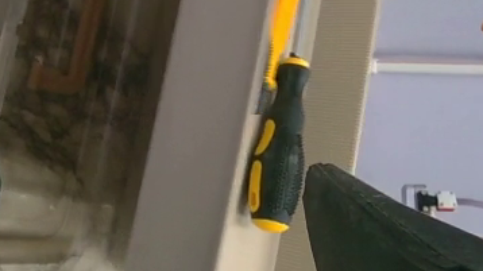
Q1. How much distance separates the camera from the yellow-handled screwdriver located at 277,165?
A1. About 0.271 m

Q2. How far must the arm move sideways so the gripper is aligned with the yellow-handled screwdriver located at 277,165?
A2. 0.059 m to the right

